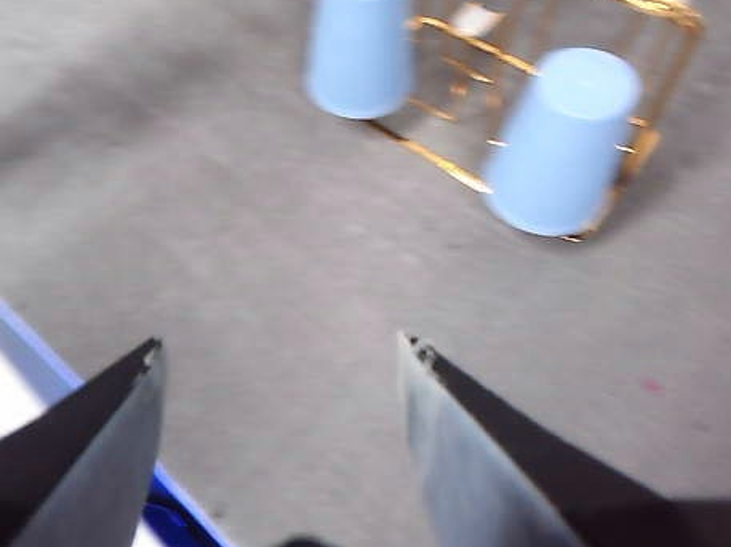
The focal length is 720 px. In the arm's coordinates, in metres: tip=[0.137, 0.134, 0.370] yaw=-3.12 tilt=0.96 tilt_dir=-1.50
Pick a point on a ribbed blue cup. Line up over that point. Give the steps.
Ribbed blue cup: pixel (362, 74)
Where the gripper would land: below the image
Gap right in the image ≈ 0.032 m
Gap up in the image ≈ 0.330 m
Image right, in the arm's axes = (cos(yaw), sin(yaw)) = (cos(-3.12), sin(-3.12)) = (-1.000, -0.022)
Image up, in the arm's axes = (-sin(yaw), cos(yaw)) = (0.022, -1.000)
Move = gap right * image right + gap up * image up = 0.032 * (-1.000, -0.022) + 0.330 * (0.022, -1.000) = (-0.025, -0.331) m
Target = tip + move = (0.137, 0.134) + (-0.025, -0.331) = (0.112, -0.197) m
Distance to move = sqrt((-0.025)^2 + (-0.331)^2) = 0.332 m
Lined up to begin with (within 0.02 m)? 0.332 >= 0.02, so no
